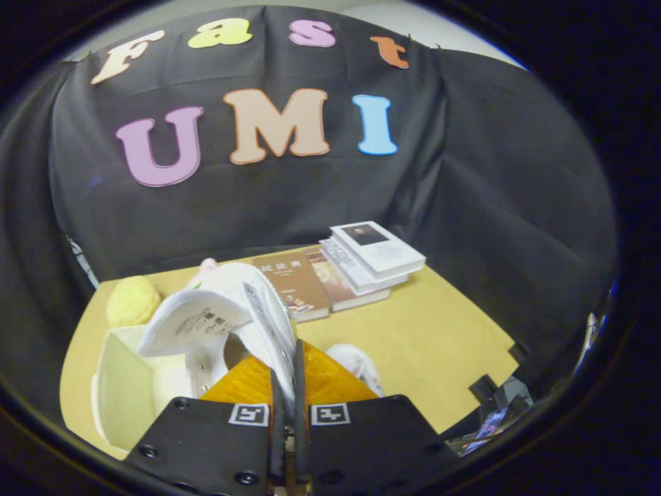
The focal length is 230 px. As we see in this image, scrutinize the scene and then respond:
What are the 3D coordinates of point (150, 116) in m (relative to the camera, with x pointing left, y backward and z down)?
(0.563, -0.436, -0.529)

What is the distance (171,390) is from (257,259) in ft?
1.646

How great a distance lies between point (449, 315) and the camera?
529mm

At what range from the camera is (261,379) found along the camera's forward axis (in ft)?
0.287

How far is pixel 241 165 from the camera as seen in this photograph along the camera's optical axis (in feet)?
2.234

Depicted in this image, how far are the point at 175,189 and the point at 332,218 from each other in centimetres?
61.6

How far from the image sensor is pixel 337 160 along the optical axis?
0.808 metres

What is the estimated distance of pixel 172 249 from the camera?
70.1 cm

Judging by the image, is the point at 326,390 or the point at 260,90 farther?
the point at 260,90

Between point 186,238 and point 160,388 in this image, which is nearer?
point 160,388

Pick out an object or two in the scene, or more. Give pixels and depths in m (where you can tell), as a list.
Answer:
- open box [122,393]
- wooden table [432,344]: 0.446 m
- white shoe [233,310]

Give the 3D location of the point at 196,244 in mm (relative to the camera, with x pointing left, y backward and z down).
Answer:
(497, -739, -21)

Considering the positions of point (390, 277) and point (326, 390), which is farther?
point (390, 277)

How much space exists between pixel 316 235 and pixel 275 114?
0.568 m

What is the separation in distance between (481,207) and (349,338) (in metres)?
0.900

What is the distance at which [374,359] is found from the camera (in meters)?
0.413

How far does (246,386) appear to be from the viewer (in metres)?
0.079

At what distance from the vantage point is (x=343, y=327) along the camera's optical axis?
1.627ft
